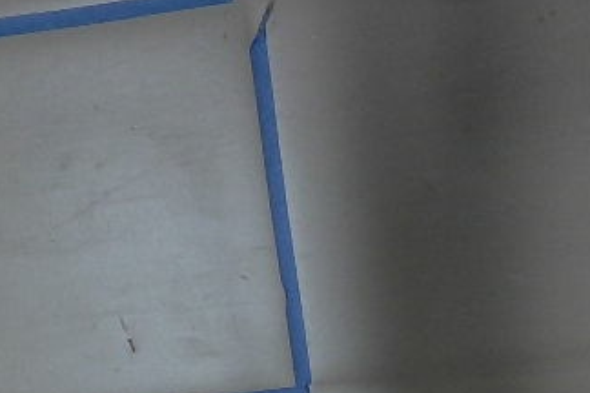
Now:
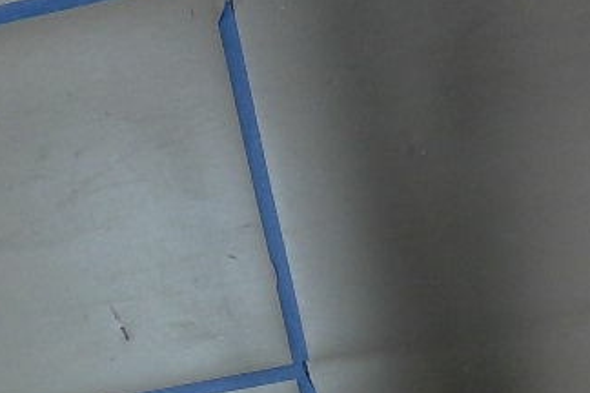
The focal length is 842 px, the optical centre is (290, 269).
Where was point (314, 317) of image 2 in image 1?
[320, 342]
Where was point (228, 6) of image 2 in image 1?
[261, 33]
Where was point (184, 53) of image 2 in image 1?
[214, 75]
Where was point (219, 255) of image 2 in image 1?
[232, 275]
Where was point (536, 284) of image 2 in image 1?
[541, 326]
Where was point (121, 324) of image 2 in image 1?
[128, 336]
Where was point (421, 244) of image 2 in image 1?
[432, 279]
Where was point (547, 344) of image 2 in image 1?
[547, 385]
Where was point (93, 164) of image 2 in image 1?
[115, 177]
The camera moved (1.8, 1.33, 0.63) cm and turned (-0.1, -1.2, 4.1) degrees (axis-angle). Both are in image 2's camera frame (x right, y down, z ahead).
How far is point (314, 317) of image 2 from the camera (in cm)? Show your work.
In image 1: (320, 342)
Lens distortion: small
Corrected for the turn = (320, 342) rotated by (0.1, 1.2, -4.1) degrees = (343, 338)
Shift in x = 343 - 314 = 29 px
Pixels from centre = 343 - 290 = 53 px
Depth = (focal length · move right - pixels from centre · move ahead) / shift = (842 · 1.8 - 53 · 0.63) / 29 = (1515.6 - 33.39) / 29 = 1482.21 / 29 = 51.1 cm
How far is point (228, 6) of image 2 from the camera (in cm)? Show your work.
In image 1: (261, 33)
Lens distortion: small
Corrected for the turn = (261, 33) rotated by (0.1, 1.2, -4.1) degrees = (262, 34)
Shift in x = 262 - 228 = 34 px
Pixels from centre = 262 - 290 = -28 px
Depth = (focal length · move right - pixels from centre · move ahead) / shift = (842 · 1.8 - (-28) · 0.63) / 34 = (1515.6 - (-17.64)) / 34 = 1533.24 / 34 = 45.1 cm
